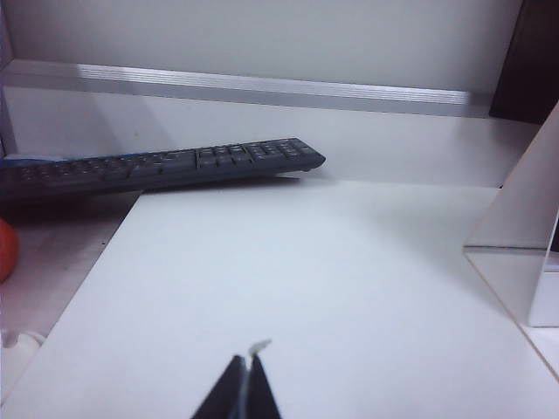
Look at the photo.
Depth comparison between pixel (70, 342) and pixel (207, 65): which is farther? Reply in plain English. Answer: Pixel (207, 65), it's more distant.
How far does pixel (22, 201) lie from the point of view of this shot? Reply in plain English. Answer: Depth: 36.6 centimeters.
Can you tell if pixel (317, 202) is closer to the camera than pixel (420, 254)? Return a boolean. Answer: false
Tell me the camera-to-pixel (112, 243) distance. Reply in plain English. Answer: Maybe 34.0 centimeters.
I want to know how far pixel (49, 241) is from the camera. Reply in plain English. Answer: Estimated at 35.2 centimeters.
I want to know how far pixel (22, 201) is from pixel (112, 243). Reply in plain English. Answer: Roughly 10.5 centimeters.
